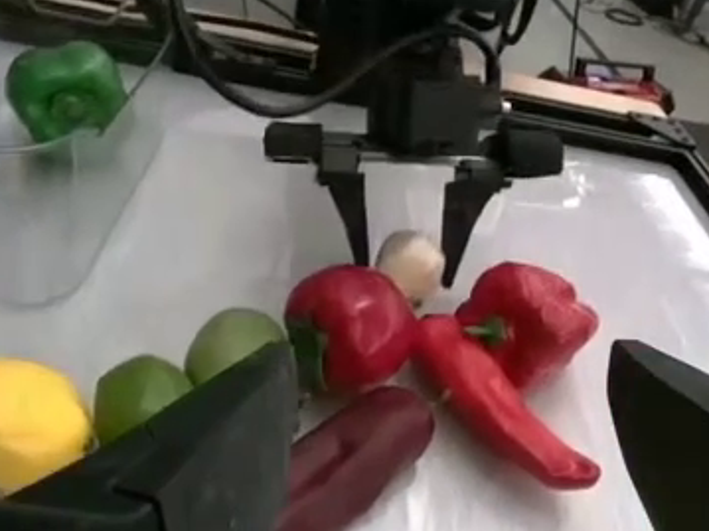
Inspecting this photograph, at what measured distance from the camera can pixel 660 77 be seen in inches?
140.20

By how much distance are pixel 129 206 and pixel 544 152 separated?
0.281m

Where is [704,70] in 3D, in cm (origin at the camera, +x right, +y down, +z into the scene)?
(217.8, -121.8, 384.8)

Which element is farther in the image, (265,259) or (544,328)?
(265,259)

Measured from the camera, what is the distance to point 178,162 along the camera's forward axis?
1.660ft

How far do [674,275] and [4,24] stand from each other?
0.626m

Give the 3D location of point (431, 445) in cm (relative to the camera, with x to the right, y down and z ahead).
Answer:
(4.2, 9.6, 34.2)

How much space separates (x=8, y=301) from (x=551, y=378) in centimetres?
32.3

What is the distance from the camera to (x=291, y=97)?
0.628m

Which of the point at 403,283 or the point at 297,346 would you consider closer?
the point at 297,346

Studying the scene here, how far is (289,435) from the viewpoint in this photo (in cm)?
10.1

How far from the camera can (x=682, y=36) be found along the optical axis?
14.350 ft

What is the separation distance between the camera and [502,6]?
311 millimetres

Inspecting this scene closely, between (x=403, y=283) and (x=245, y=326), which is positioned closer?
(x=245, y=326)

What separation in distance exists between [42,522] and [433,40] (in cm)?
34.6

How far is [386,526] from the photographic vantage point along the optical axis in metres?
0.302

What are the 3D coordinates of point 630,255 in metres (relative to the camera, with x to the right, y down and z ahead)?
(0.232, -0.008, 0.523)

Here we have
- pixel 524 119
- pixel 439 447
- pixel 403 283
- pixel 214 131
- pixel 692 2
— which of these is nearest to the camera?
pixel 439 447

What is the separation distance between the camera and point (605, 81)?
2.221 metres

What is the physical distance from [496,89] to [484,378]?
0.512 ft

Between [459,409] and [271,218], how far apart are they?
205 millimetres

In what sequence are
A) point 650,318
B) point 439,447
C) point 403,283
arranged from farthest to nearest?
point 650,318
point 403,283
point 439,447

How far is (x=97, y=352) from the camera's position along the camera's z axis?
350mm
